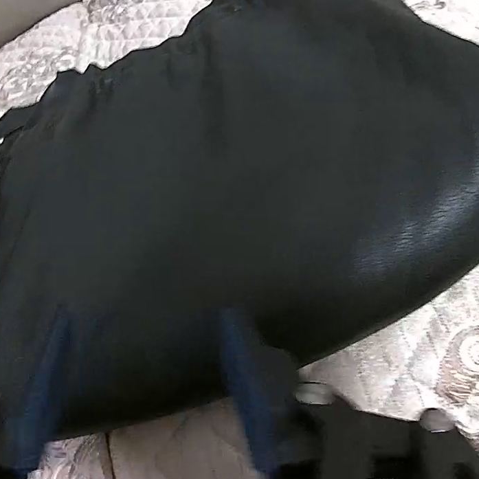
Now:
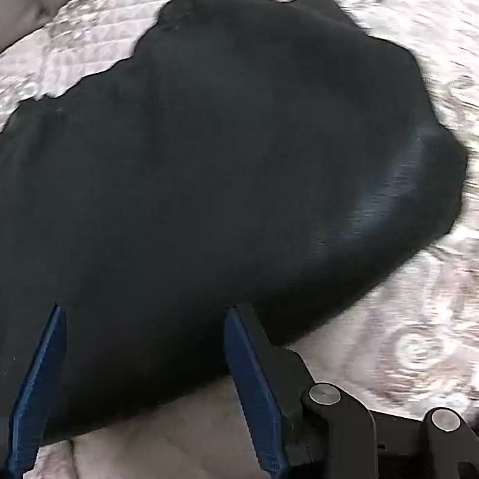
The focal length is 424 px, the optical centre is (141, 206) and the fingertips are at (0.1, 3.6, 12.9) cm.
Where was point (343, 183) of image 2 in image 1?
[423, 179]
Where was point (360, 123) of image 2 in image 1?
[442, 120]
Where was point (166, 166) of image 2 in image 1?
[227, 148]
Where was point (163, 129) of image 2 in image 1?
[225, 108]
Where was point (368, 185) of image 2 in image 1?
[448, 182]
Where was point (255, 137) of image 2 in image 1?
[330, 124]
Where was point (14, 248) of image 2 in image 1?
[58, 220]
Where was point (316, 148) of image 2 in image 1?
[397, 140]
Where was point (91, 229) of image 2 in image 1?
[145, 206]
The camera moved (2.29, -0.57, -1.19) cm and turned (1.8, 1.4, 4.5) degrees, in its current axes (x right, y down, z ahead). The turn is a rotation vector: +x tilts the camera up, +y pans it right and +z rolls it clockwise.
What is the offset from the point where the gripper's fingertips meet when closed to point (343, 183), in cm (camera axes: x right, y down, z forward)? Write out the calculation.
In image 1: (423, 179)
Lens distortion: too large to triangulate
Estimated depth ≈ 13.0 cm
Right of the camera ≈ 6.8 cm
Down from the camera ≈ -0.8 cm
Offset = (right, down, depth) - fingertips = (6.8, -0.8, 13.0) - (0.1, 3.6, 12.9) = (6.7, -4.4, 0.1) cm
If I closed now, would that point be between the fingertips? no
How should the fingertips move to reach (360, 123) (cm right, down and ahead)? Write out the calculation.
In image 1: (442, 120)
Lens distortion: too large to triangulate
Estimated depth ≈ 13.3 cm
Right of the camera ≈ 7.8 cm
Down from the camera ≈ -2.9 cm
Offset = (right, down, depth) - fingertips = (7.8, -2.9, 13.3) - (0.1, 3.6, 12.9) = (7.7, -6.5, 0.4) cm
If I closed now, would that point be between the fingertips? no
